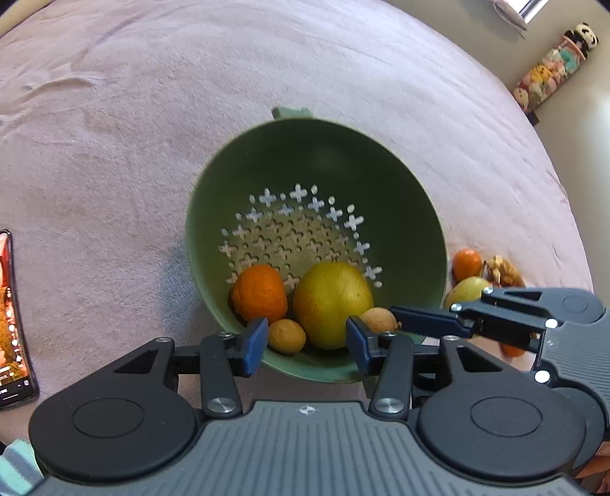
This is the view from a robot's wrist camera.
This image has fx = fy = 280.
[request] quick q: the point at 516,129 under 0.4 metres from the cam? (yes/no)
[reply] No
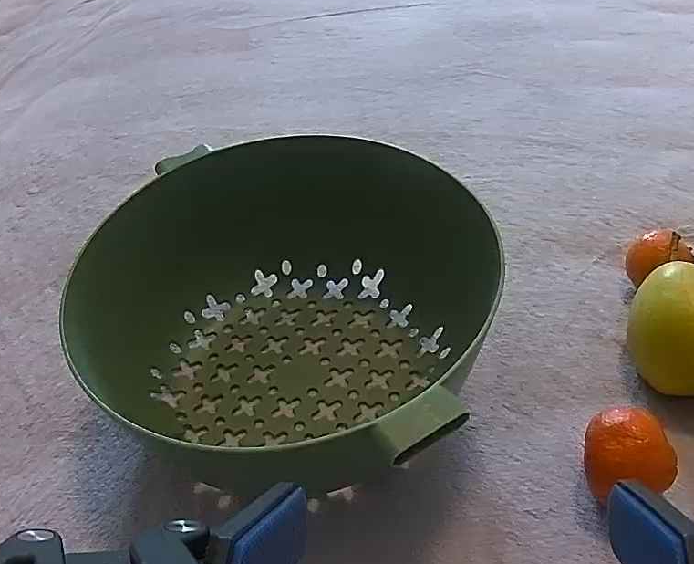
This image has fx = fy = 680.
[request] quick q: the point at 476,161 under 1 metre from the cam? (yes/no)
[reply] Yes
